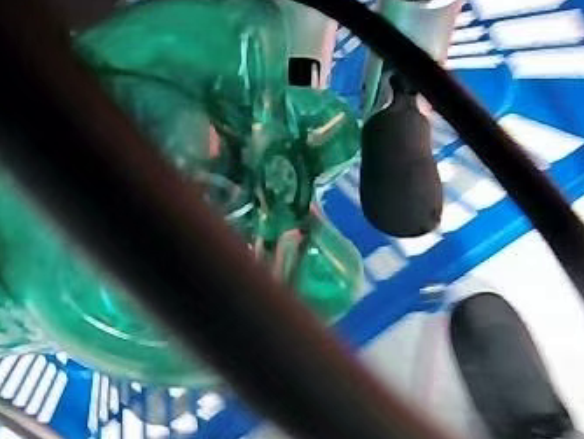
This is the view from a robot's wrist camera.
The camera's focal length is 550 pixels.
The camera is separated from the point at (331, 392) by 59 mm.
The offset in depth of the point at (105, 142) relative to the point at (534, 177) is -41 mm.
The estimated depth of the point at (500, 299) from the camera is 542 mm.
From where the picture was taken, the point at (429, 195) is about 139 mm away.
